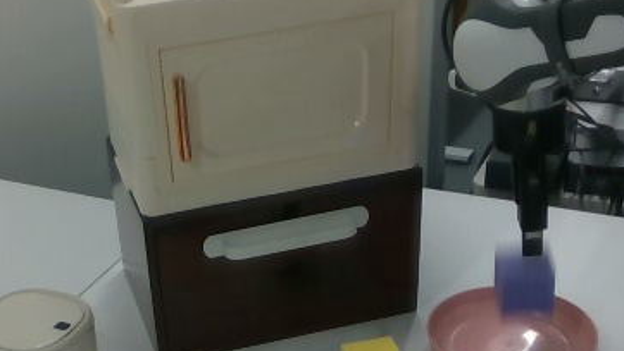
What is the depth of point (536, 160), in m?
1.120
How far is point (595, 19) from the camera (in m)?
0.833
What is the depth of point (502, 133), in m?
1.125
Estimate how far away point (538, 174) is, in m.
1.123
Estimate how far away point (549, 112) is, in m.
1.100
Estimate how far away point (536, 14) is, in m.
0.888
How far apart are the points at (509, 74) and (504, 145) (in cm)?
20.3
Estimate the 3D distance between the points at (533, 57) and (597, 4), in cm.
8.3
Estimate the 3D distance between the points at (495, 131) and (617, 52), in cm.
31.0
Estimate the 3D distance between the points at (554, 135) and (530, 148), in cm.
2.8
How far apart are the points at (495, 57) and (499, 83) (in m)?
0.026
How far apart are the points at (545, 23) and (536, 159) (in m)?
0.263
